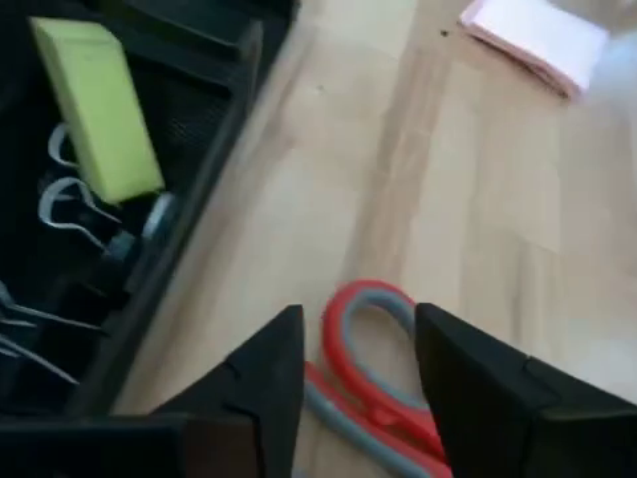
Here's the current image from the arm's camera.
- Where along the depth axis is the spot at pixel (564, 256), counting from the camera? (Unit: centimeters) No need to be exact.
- 19cm
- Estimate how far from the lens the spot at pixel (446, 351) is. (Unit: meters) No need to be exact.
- 0.08m
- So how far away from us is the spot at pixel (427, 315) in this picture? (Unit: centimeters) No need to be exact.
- 10cm
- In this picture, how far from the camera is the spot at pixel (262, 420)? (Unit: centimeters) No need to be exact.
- 6cm
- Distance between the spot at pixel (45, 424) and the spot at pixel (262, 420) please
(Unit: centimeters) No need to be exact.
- 3cm
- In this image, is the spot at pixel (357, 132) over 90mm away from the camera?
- yes
